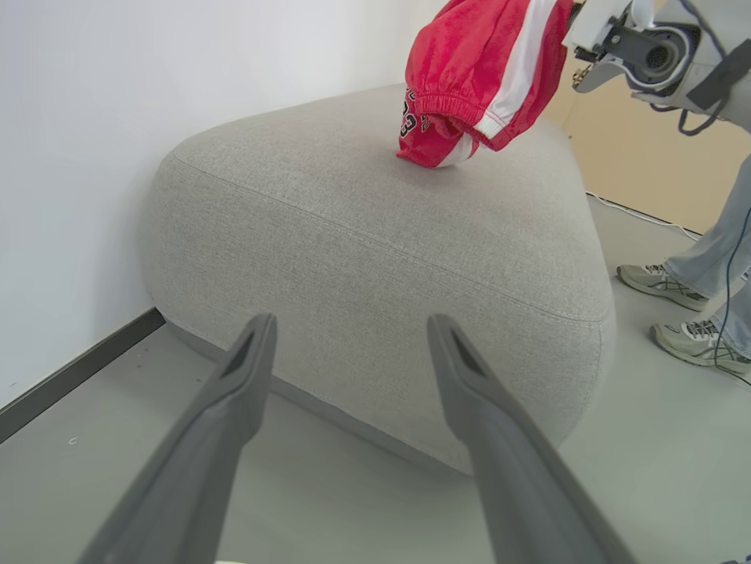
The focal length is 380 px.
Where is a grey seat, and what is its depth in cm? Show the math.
Position in the image: (368, 235)
Opposite edges: (142, 208), (615, 326)
Span in pixels = √((615 − 142)² + (326 − 208)²) = 487 px
Real span ≈ 52.3 cm
Distance from the camera = focal length × real span ÷ span in pixels = 380 × 52.3 ÷ 487 = 40.8 cm
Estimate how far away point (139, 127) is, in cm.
44.2
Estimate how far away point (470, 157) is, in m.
0.476
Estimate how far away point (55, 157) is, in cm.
37.1
